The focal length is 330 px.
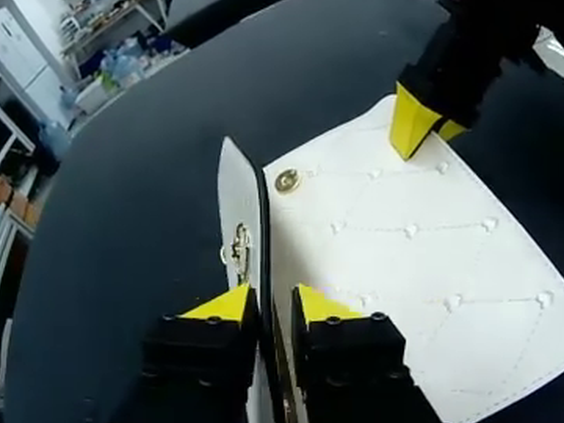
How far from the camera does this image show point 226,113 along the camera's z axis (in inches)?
15.55

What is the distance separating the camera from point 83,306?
0.298 m

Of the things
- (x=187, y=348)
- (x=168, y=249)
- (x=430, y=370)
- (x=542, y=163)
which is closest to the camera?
(x=187, y=348)

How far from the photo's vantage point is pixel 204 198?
1.034 feet

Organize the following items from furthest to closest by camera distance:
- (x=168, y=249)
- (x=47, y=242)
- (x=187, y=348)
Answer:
1. (x=47, y=242)
2. (x=168, y=249)
3. (x=187, y=348)

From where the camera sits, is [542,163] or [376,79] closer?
[542,163]

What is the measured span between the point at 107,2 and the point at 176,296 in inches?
193.79

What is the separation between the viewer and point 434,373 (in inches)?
4.89

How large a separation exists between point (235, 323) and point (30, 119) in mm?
4003

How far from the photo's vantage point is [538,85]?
0.215 metres

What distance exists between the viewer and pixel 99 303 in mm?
291

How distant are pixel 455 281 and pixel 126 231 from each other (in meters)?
0.324

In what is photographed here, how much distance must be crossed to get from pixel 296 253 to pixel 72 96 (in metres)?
4.486

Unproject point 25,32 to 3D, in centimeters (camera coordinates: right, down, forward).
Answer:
(-337.1, -221.9, 288.0)

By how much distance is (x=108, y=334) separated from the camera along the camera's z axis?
10.29 inches

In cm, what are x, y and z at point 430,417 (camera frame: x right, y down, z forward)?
(3.2, 4.6, 5.7)

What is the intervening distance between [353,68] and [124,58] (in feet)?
12.005

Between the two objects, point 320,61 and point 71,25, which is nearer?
point 320,61

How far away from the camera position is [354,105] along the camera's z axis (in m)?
0.301

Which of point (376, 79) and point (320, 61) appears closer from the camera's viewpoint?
point (376, 79)

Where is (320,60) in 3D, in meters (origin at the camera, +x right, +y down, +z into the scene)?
(0.049, -0.187, 0.380)

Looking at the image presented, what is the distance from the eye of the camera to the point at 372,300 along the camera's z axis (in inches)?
6.00

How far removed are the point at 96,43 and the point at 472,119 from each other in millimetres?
4900
